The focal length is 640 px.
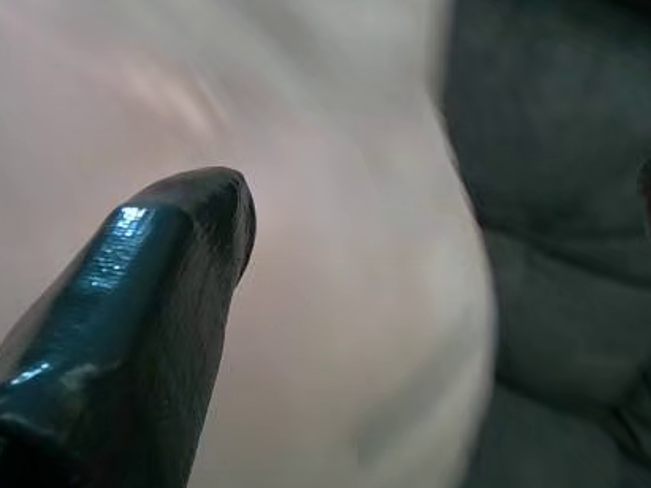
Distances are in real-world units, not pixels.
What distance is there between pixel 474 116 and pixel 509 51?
0.055m

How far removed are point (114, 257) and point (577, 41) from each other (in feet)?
1.545

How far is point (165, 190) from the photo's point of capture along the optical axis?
0.079 m

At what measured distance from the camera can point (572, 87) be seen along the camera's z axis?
0.467 meters

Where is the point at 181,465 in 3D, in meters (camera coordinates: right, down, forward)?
(-0.017, 0.026, 0.077)

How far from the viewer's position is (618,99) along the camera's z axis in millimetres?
463

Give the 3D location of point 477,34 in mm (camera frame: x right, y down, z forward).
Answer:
(115, -160, 472)

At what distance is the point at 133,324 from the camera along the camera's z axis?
61mm

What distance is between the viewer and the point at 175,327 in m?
0.068

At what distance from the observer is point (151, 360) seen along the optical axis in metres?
0.064

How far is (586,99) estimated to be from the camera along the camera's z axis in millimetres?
467

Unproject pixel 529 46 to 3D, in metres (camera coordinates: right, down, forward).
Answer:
(0.154, -0.149, 0.466)

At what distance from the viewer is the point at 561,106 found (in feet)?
1.548

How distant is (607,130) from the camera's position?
1.543ft
